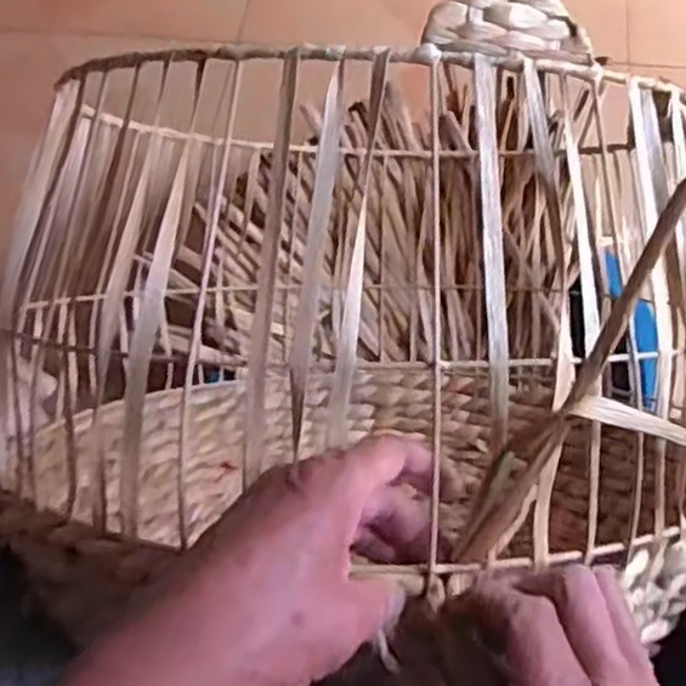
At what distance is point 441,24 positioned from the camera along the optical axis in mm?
379

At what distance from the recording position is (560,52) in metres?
0.391

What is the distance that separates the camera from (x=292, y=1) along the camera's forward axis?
1.270 metres

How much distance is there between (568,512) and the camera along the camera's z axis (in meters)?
0.760

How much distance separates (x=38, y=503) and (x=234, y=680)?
20.5 cm

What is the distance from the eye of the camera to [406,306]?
905 millimetres

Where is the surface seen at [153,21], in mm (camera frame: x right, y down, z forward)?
(-255, -442, 1078)

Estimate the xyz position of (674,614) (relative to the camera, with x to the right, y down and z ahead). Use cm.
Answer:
(18.9, 15.0, 46.4)

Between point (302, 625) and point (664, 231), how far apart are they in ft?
0.678

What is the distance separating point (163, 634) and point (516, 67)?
11.15 inches

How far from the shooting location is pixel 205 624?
300 millimetres

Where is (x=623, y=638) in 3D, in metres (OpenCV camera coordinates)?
(0.118, 0.118, 0.345)

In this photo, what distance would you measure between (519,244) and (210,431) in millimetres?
358

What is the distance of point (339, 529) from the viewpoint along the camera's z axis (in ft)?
1.095

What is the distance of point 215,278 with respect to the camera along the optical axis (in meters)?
0.835

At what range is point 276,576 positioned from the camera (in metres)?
0.313

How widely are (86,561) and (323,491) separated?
0.517 feet
